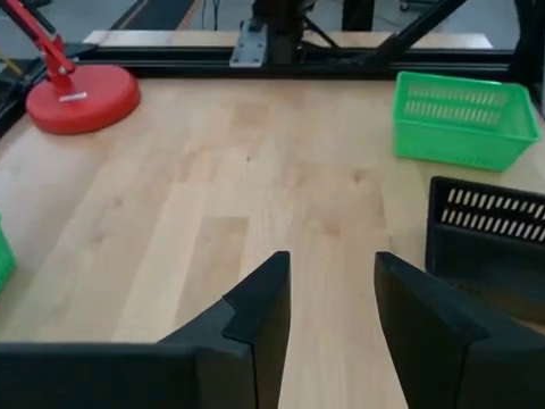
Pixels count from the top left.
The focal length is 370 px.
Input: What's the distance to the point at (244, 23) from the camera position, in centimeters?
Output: 66.5 cm.
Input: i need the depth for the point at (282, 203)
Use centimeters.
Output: Roughly 39.8 cm from the viewpoint.
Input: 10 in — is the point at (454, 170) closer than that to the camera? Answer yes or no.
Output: No
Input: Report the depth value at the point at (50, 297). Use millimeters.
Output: Maybe 339 mm.
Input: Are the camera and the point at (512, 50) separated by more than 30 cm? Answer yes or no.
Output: Yes
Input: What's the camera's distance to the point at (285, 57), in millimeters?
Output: The camera is 567 mm from the point at (285, 57).
